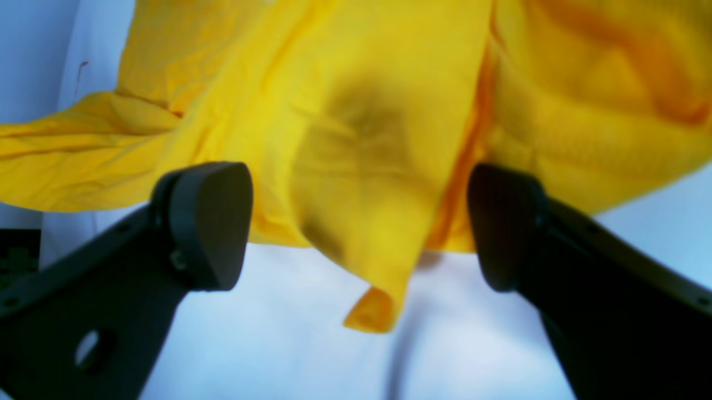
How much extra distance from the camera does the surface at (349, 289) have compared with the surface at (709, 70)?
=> 85 mm.
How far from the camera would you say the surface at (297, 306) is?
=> Approximately 214 mm.
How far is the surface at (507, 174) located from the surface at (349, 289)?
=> I'd say 136 mm.
